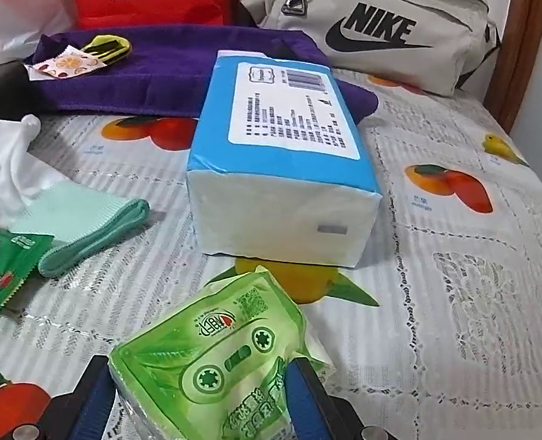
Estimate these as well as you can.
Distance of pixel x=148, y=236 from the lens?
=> 19.4 cm
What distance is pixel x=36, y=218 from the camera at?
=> 18.4 cm
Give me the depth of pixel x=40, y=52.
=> 35.4 cm
